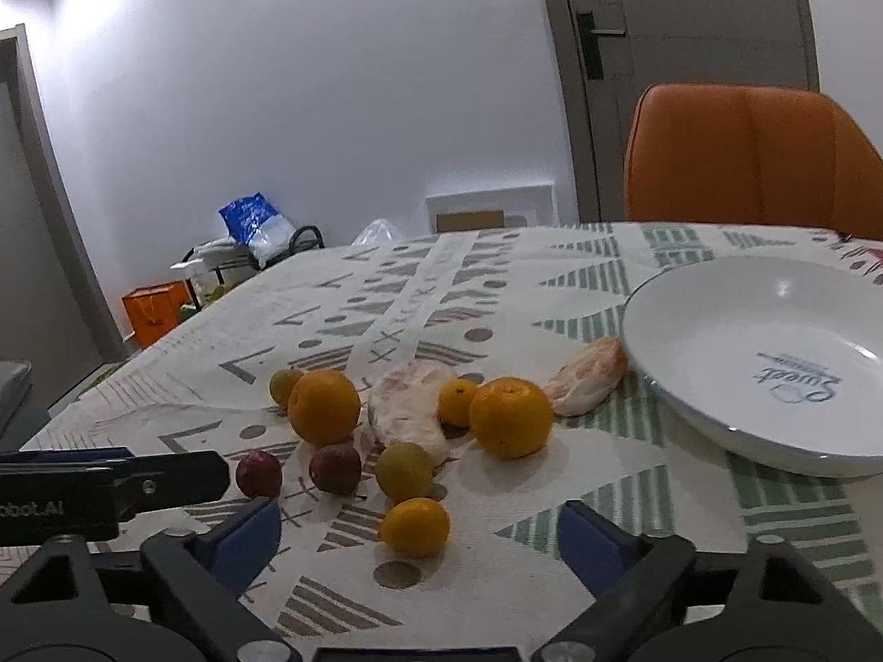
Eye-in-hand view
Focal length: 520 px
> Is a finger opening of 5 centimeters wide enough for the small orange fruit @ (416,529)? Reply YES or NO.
YES
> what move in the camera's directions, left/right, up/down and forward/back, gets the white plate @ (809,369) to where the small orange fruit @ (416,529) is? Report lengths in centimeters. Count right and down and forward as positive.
(-22.4, +6.4, -3.7)
